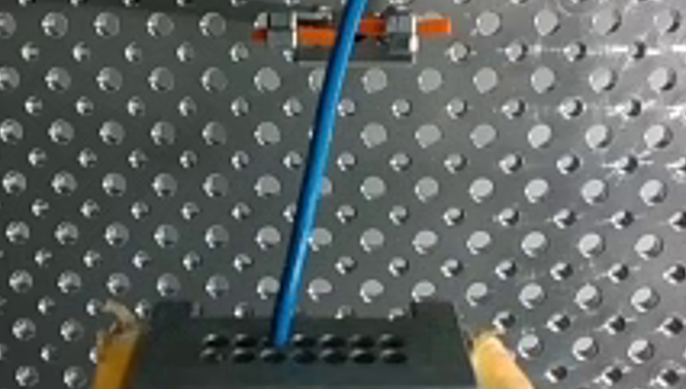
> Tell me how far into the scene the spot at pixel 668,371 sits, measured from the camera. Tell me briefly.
Roughly 0.372 metres.
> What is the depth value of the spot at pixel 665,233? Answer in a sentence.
I'd say 0.361 metres.
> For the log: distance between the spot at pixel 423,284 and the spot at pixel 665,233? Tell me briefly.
Looks like 0.089 metres.
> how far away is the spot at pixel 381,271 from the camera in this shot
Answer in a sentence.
I'd estimate 0.369 metres.
